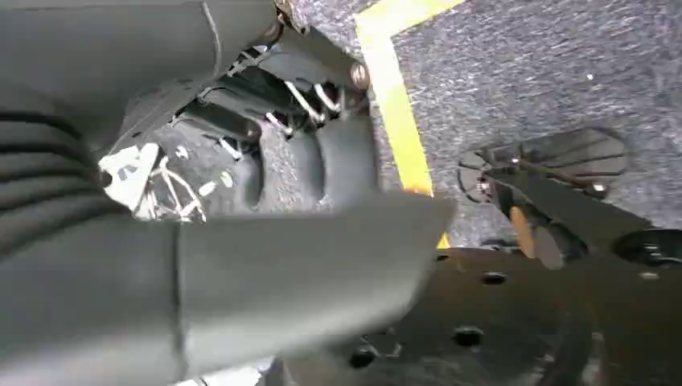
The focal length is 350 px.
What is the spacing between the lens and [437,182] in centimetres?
66.2

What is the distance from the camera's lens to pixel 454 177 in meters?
0.639

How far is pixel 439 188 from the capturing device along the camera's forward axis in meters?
0.665

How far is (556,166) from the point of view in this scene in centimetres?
52.2
